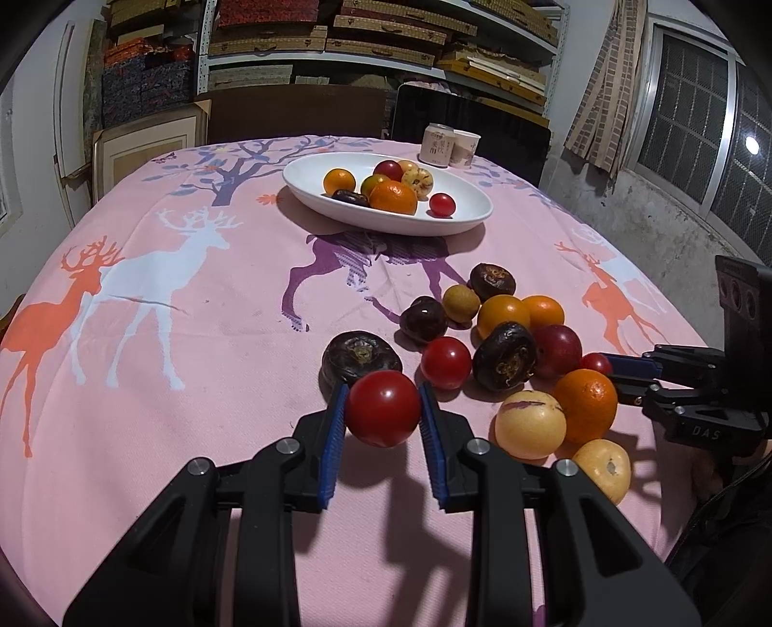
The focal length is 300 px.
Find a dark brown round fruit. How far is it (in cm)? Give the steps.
Pixel: (352, 356)
Endpoints: (322, 366), (391, 347)
Size in pixels = √((391 − 322)² + (366 − 347)²) = 72 px
Actual size ≈ 3.7 cm
Depth = focal length × actual size / size in pixels = 300 × 3.7 / 72 = 15.4 cm
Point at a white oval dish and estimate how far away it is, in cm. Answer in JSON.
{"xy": [304, 175], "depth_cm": 33.5}
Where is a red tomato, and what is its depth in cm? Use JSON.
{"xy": [381, 414], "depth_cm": 10.0}
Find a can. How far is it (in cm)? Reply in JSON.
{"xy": [438, 142], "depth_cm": 51.8}
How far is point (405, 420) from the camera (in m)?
0.10
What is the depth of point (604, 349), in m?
0.21
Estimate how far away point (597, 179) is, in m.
1.19
